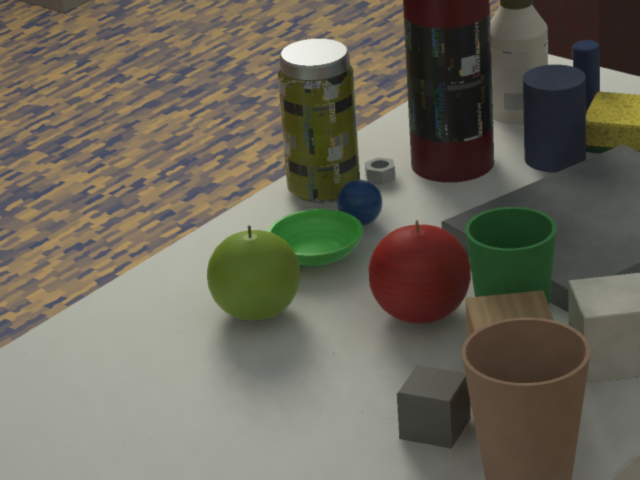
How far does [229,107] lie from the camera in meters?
4.037

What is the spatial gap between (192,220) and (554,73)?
1810mm

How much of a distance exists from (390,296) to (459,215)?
168 mm

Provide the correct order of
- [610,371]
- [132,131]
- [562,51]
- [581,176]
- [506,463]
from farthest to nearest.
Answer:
[132,131] → [562,51] → [581,176] → [610,371] → [506,463]

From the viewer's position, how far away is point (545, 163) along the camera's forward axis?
6.205 ft

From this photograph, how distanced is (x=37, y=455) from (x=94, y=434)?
46 mm

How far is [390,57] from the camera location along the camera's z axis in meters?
4.194

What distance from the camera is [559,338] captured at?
4.818ft

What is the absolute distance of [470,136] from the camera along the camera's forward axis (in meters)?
1.870

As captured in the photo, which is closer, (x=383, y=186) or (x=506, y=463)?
(x=506, y=463)

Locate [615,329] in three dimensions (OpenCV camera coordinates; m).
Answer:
(0.220, 0.067, 1.565)

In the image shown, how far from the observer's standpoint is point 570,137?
1879 mm

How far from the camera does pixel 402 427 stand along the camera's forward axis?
5.017 feet

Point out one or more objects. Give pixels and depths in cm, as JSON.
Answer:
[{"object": "cup", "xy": [526, 412], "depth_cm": 141.4}, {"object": "cube", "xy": [433, 406], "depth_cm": 150.9}]

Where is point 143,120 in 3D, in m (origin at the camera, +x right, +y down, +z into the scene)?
(-0.337, -0.228, 4.011)

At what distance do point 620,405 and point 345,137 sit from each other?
16.11 inches

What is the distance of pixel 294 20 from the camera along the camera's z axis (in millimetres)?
4394
